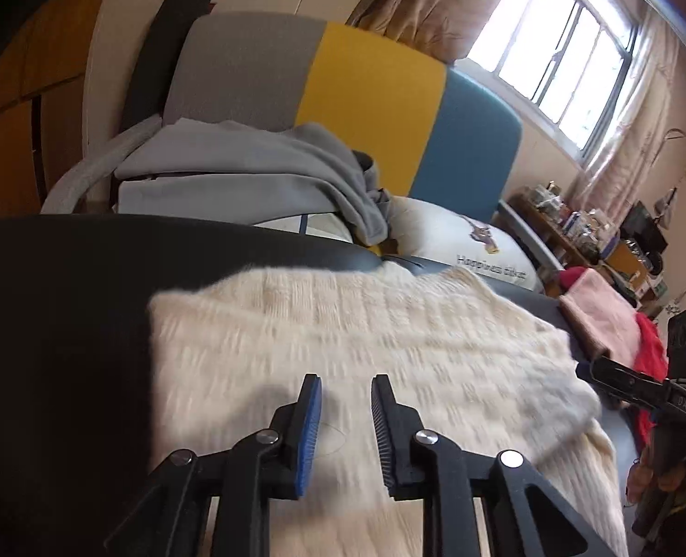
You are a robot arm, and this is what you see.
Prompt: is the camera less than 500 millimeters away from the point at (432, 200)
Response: Nope.

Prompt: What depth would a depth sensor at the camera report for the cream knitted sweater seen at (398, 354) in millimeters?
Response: 188

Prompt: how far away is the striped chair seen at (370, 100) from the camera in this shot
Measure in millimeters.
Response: 651

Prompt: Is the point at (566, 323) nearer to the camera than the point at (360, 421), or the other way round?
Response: point at (360, 421)

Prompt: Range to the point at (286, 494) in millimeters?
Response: 59

